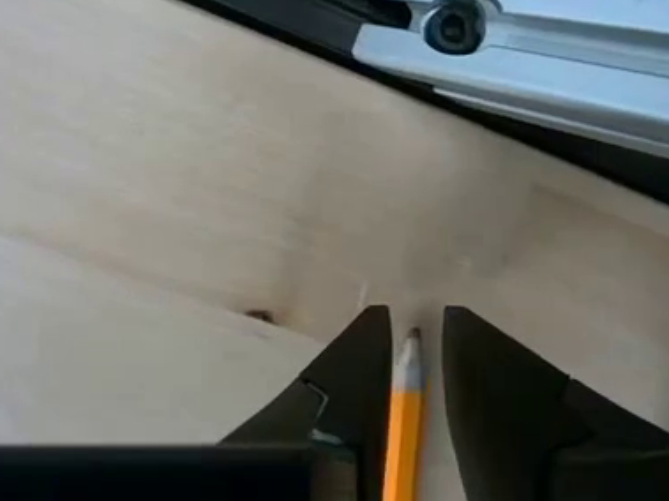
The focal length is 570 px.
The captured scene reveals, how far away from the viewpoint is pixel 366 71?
0.363 feet

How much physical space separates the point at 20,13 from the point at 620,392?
0.477ft

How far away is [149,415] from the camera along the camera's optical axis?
0.12m

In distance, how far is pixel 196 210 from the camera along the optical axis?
11.4cm

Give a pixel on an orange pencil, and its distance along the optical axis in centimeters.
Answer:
(401,443), 12.2 centimeters

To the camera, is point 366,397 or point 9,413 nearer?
point 366,397

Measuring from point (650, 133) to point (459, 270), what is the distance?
0.05m

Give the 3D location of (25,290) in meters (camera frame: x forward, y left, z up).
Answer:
(0.115, 0.060, -0.008)

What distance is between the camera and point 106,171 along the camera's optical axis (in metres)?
0.11

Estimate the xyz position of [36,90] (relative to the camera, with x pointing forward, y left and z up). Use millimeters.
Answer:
(109, 55, 30)

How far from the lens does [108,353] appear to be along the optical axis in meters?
0.12

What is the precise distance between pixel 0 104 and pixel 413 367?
0.10 m

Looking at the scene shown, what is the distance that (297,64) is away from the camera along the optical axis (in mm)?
110

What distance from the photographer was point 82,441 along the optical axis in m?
0.12

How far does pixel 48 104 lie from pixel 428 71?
7.1 centimetres

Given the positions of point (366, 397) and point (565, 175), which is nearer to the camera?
point (366, 397)

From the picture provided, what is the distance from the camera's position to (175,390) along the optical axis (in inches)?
4.75
